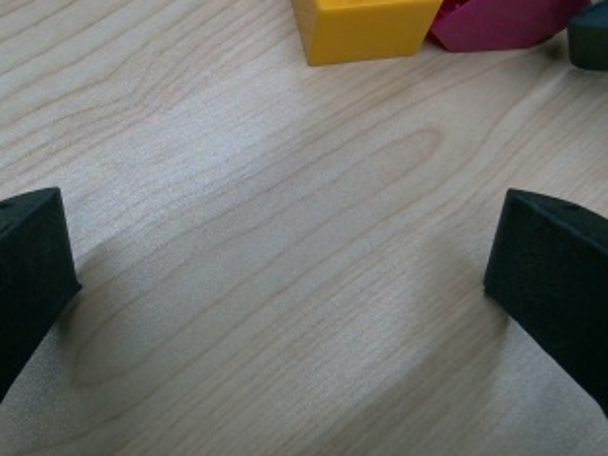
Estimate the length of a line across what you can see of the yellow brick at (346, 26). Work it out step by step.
True size ~ 3.3 cm
Opposite edges: (300, 26), (429, 26)
Size in the image = 429 - 300 = 129 px
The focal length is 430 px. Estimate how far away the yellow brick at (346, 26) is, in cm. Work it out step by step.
Distance = focal length * true size / size in the image = 430 * 3.3 / 129 = 11.0 cm
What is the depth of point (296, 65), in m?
0.118
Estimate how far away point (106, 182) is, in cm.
10.4
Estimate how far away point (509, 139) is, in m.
0.110
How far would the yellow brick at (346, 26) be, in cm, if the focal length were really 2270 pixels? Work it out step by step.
Distance = focal length * true size / size in the image = 2270 * 3.3 / 129 = 58.1 cm
